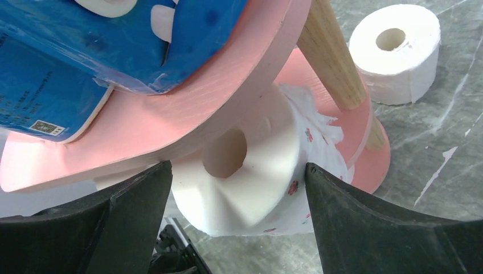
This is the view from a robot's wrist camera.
Prompt: To set a cup at the far left of the pair in the image, next to which object should it go, the wooden post at x=322, y=45 or the white roll at x=395, y=40?
Response: the wooden post

Prompt: Picture this frame reflected across its horizontal center line. On which side of the white roll at x=395, y=40, right or left, does the wooden post at x=322, y=45 land?
Response: left

Prompt: Does the white roll at x=395, y=40 fail to be nearer the camera than the wooden post at x=322, y=45?
Response: yes

